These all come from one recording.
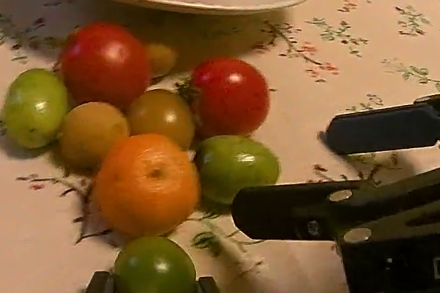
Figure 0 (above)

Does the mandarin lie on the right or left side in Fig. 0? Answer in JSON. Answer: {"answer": "left"}
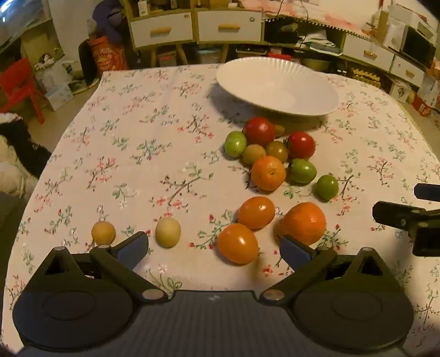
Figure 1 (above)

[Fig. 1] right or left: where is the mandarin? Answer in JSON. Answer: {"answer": "right"}
